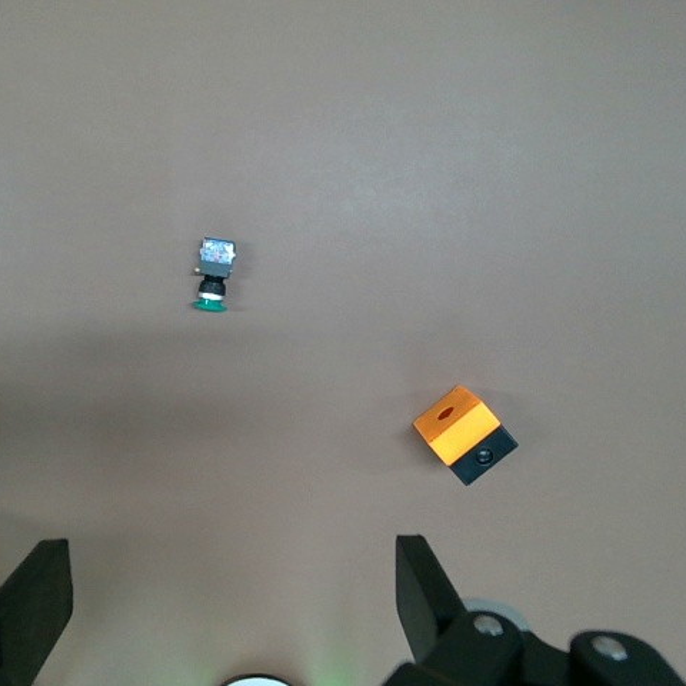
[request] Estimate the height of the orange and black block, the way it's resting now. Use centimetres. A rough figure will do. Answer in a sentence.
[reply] The orange and black block stands 8 centimeters high.
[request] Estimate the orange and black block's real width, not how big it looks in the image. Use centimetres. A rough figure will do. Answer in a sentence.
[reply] The width across the orange and black block works out to 7 centimeters.
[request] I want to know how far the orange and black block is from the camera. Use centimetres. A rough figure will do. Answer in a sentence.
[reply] The image puts the orange and black block at a depth of 58 centimeters.
